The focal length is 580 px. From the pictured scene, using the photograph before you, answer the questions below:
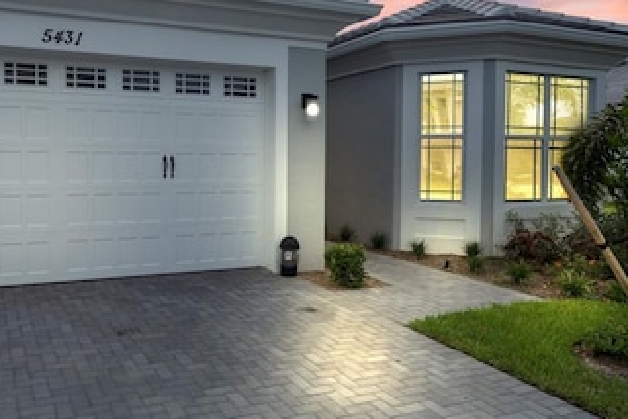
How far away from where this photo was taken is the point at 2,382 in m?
3.94

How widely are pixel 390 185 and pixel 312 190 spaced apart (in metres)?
2.80

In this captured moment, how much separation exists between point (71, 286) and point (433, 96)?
7133mm

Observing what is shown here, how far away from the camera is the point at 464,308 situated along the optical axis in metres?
7.09

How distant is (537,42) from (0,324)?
956cm

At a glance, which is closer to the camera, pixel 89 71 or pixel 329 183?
pixel 89 71

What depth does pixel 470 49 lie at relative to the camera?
10.4 meters

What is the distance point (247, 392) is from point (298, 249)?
4.27 m

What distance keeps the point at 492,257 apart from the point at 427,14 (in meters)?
4.50

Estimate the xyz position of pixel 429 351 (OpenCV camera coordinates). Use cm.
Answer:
(100, 128, 540)

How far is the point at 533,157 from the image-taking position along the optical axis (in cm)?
1112

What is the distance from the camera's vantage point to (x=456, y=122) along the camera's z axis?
35.2 ft

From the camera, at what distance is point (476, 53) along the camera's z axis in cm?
1045

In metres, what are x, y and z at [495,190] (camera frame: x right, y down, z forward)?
(3.08, -0.32, 10.66)

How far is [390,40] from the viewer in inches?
409

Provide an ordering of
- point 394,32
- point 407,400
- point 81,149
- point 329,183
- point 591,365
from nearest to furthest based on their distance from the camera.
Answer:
point 407,400 → point 591,365 → point 81,149 → point 394,32 → point 329,183

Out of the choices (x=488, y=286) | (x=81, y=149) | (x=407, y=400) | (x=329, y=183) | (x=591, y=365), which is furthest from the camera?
(x=329, y=183)

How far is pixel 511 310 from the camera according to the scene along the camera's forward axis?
6.88 m

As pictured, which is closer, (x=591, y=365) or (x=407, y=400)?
(x=407, y=400)

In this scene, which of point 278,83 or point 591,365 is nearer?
point 591,365

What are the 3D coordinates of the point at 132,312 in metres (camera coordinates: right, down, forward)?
(-1.97, 1.11, 5.96)

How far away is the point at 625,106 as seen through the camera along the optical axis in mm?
5369

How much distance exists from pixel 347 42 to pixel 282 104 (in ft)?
11.3
